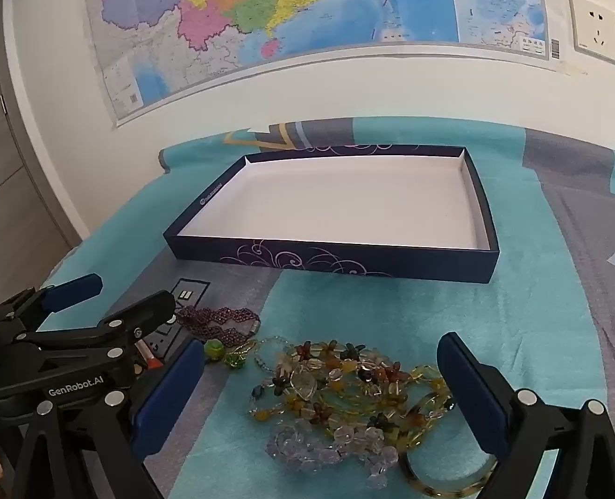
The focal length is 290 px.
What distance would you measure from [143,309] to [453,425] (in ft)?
0.570

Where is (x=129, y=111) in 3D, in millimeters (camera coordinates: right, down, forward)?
(-439, -339, 543)

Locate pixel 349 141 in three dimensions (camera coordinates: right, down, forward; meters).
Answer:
(0.061, -0.160, 0.398)

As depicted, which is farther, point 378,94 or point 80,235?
point 80,235

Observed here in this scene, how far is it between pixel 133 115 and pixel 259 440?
720 millimetres

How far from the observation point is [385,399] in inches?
5.13

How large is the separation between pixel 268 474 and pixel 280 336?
92 mm

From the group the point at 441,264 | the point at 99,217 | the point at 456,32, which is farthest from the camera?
the point at 99,217

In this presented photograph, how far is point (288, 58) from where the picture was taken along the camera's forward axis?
1.195 feet

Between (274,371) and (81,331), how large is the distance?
0.114 meters

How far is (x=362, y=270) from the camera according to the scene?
203 millimetres

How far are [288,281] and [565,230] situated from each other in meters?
0.266

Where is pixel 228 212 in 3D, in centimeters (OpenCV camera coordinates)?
(-9.2, -4.3, 32.5)

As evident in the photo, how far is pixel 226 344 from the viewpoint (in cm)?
18.8

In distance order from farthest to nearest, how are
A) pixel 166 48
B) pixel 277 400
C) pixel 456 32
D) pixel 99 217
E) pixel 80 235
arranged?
pixel 80 235 → pixel 99 217 → pixel 166 48 → pixel 456 32 → pixel 277 400

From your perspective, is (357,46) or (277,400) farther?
(357,46)

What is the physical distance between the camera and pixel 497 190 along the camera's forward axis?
0.843 ft

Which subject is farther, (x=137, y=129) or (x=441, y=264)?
(x=137, y=129)

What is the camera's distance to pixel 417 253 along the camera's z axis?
0.176m

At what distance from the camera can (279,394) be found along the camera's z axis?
14.8 centimetres

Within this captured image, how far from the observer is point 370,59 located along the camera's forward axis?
0.327 m

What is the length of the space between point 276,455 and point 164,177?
0.552 meters

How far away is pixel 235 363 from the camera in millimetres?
171
